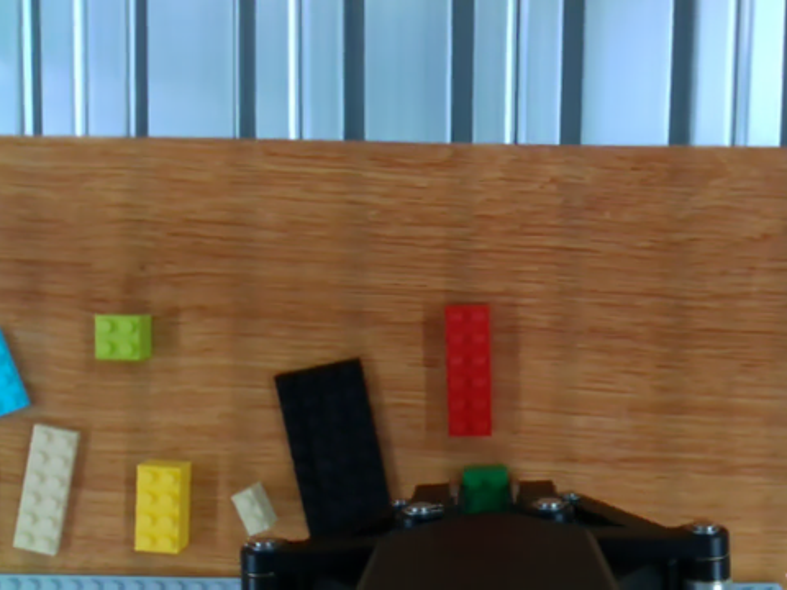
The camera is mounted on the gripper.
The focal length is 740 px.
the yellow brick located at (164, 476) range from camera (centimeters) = 26.8
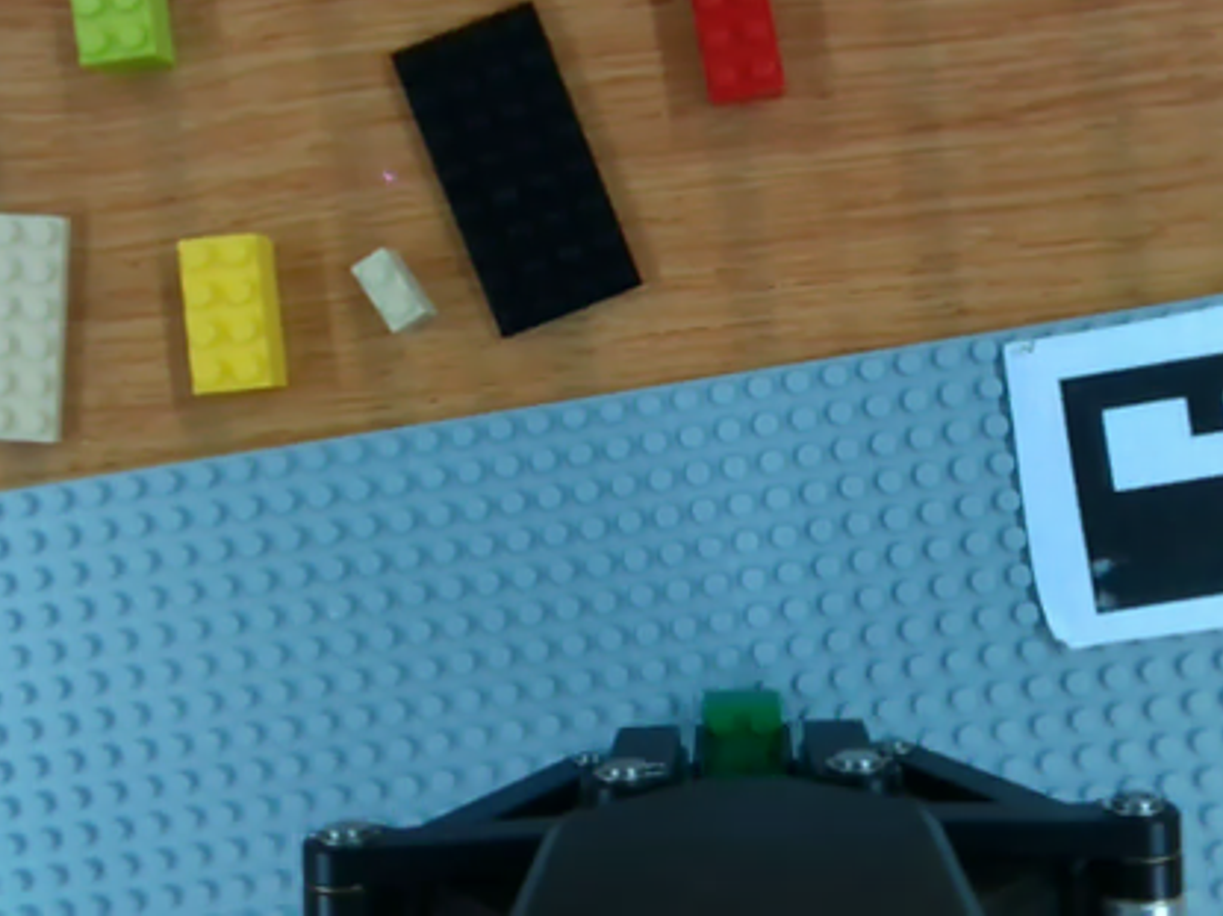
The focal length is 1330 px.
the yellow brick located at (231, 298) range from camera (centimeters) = 27.4
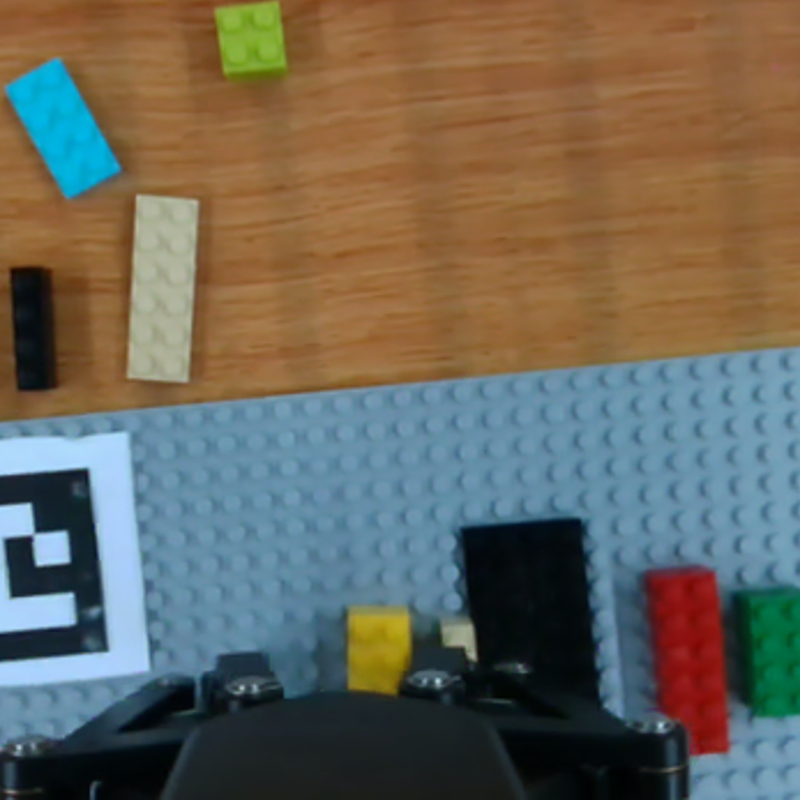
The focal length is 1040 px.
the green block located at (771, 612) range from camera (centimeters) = 27.3
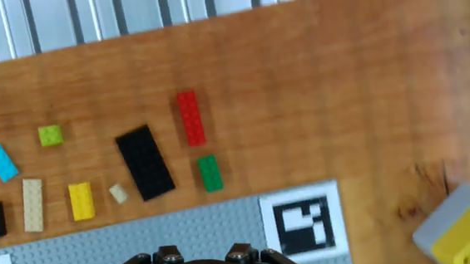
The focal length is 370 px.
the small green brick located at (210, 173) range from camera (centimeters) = 35.4
